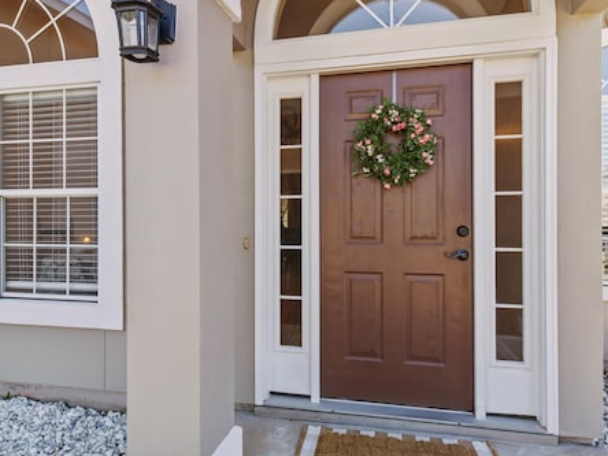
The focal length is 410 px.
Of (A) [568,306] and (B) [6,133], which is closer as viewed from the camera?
(A) [568,306]

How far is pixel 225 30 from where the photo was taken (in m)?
1.90

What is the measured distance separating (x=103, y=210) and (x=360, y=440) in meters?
2.10

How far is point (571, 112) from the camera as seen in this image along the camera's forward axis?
2.32m

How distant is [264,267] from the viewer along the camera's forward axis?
2.75 metres

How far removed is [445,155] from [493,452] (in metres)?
1.71

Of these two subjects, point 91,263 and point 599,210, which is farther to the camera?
point 91,263

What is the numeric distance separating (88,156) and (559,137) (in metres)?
2.93

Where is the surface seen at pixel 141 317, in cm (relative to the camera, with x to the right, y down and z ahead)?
(-68, 37, 172)

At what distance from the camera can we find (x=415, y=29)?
8.03 ft

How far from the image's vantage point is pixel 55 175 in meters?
2.79

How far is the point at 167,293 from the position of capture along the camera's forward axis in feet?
5.54

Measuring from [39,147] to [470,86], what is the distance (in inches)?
113

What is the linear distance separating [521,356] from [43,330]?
311 cm

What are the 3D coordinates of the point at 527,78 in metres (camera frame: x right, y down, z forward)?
(1.34, -0.89, 2.42)

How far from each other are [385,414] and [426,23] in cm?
239

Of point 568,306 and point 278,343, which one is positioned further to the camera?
point 278,343

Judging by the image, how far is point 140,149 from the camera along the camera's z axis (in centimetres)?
169

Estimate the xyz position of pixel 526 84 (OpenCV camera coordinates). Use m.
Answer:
(1.33, -0.86, 2.43)

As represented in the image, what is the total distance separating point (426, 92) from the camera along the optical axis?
8.37 feet

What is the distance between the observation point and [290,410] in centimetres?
264
